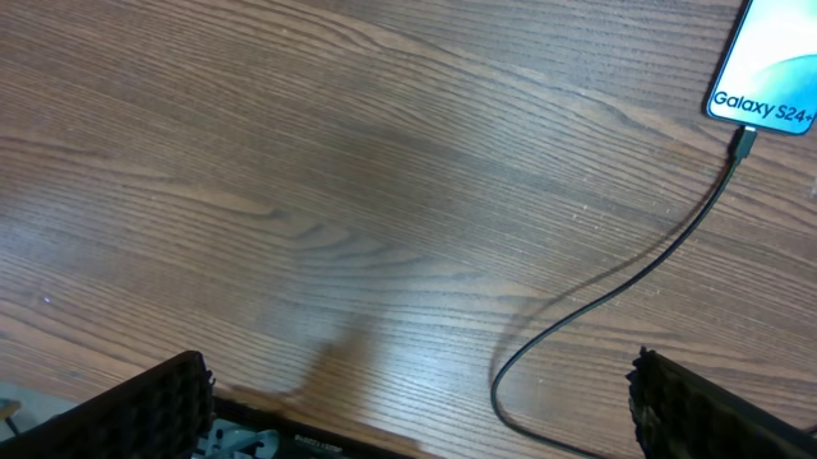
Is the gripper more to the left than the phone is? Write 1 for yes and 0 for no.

1

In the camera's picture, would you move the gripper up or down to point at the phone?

Up.

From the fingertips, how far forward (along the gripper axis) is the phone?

240mm.

